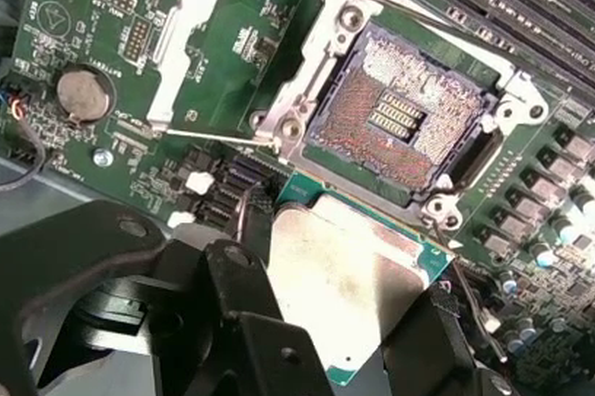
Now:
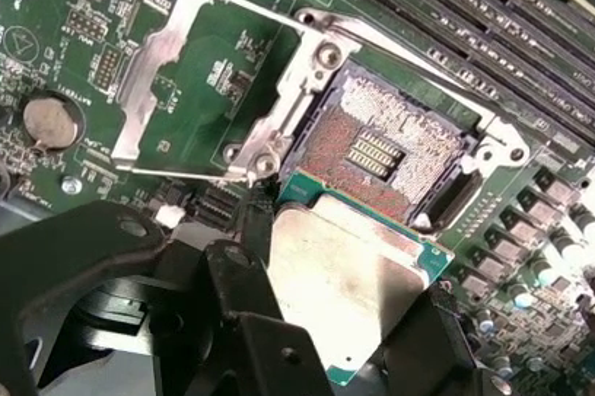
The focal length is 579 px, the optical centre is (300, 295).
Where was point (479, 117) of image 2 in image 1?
[498, 75]
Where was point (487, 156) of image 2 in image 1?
[507, 114]
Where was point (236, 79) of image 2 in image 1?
[262, 46]
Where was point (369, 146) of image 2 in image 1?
[391, 108]
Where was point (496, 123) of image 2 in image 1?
[515, 80]
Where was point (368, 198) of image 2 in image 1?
[390, 161]
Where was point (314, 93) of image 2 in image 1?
[337, 57]
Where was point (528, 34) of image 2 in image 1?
out of view
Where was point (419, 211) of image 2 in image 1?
[441, 172]
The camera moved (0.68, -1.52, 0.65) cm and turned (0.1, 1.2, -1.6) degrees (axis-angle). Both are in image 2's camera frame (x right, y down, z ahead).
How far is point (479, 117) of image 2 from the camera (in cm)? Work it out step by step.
Same point in image 1: (498, 75)
Lens distortion: small
Corrected for the turn = (498, 75) rotated by (-0.1, -1.2, 1.6) degrees = (490, 83)
Parallax in y = 83 - 117 = -34 px
Pixels from centre = 83 - 295 = -212 px
Depth = (focal length * move down - pixels from centre * move ahead) / parallax = (579 * (-1.52) - (-212) * 0.65) / (-34) = (-880.08 - (-137.8)) / (-34) = -742.28 / (-34) = 21.8 cm
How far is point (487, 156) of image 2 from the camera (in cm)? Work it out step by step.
Same point in image 1: (507, 114)
Lens distortion: small
Corrected for the turn = (507, 114) rotated by (-0.1, -1.2, 1.6) degrees = (498, 122)
Parallax in y = 122 - 156 = -34 px
Pixels from centre = 122 - 295 = -173 px
Depth = (focal length * move down - pixels from centre * move ahead) / parallax = (579 * (-1.52) - (-173) * 0.65) / (-34) = (-880.08 - (-112.45)) / (-34) = -767.63 / (-34) = 22.6 cm
